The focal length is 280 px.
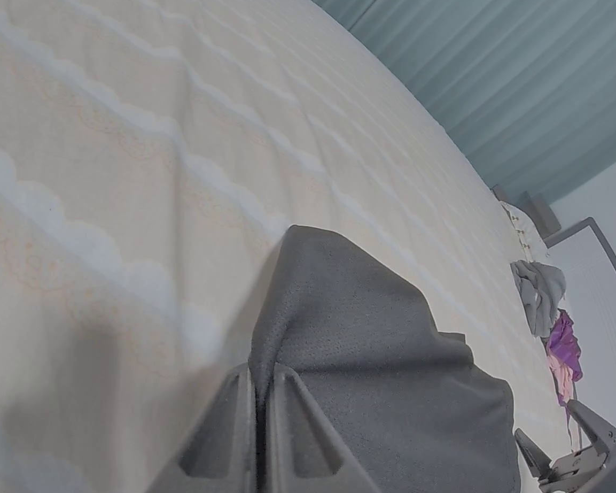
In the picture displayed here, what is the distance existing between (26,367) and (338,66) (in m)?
0.580

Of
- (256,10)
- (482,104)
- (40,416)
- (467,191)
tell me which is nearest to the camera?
(40,416)

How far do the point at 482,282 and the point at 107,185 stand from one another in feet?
1.619

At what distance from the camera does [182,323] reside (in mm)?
103

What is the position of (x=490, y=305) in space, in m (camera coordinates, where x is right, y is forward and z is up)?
(0.287, 0.401, -0.093)

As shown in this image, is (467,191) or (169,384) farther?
(467,191)

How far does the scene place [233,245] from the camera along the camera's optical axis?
5.38 inches

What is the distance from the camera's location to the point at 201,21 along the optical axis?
22.8 centimetres

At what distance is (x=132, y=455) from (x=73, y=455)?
1.9 cm

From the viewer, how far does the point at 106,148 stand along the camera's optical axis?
4.20 inches

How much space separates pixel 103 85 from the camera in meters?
0.119

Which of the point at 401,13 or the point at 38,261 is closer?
the point at 38,261

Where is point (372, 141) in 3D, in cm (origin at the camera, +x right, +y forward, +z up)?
(8.6, 34.8, 13.5)

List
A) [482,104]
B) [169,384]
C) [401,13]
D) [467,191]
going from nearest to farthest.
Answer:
[169,384]
[467,191]
[401,13]
[482,104]

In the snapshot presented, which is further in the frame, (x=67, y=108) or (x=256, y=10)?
(x=256, y=10)

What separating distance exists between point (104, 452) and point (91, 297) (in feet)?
0.179

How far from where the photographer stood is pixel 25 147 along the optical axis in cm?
7.8

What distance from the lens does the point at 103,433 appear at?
6.5 centimetres

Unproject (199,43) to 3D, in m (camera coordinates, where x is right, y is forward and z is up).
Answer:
(-0.093, 0.201, 0.185)

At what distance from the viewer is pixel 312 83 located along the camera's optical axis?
32.2cm

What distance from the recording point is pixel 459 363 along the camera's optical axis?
0.235m

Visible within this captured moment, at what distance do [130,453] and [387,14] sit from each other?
5.420ft

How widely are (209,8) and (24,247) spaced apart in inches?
13.81
